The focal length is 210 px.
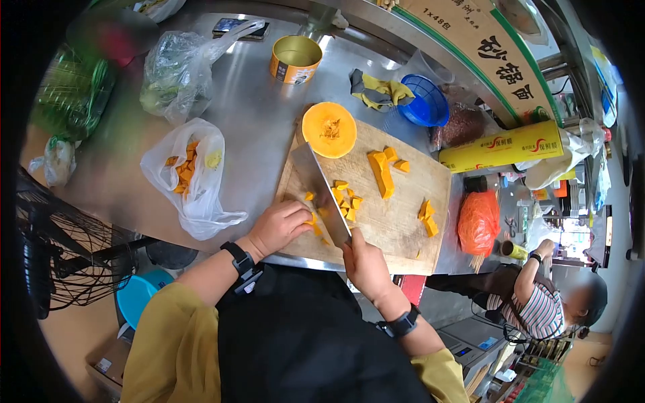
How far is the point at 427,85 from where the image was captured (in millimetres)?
551

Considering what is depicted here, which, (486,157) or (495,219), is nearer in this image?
(486,157)

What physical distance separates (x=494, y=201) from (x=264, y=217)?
76.4 centimetres

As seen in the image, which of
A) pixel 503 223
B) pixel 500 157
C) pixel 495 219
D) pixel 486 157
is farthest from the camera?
pixel 503 223

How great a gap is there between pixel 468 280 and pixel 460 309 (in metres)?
1.773

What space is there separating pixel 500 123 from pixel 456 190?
1.047ft

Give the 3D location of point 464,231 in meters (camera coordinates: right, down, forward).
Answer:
(0.460, 0.087, 0.603)

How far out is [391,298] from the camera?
0.975 ft

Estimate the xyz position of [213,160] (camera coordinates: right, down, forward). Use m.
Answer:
(-0.205, -0.081, 0.314)

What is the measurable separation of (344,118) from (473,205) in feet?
1.747

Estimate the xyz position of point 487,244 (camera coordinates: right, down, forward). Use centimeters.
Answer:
(55.9, 13.5, 57.4)

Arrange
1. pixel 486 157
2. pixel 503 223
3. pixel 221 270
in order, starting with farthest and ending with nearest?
pixel 503 223, pixel 486 157, pixel 221 270

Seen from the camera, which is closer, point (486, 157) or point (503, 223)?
point (486, 157)

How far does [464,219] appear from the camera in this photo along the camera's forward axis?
23.95 inches

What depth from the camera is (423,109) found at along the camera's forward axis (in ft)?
1.821

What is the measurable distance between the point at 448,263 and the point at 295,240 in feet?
1.742

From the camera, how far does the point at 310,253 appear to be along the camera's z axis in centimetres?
41.7

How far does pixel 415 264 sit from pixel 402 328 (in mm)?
271

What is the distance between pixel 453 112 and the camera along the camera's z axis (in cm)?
52.4

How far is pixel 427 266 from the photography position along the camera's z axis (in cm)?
53.9

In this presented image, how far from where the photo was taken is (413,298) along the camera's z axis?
1209 millimetres

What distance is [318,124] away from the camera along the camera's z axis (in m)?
0.382
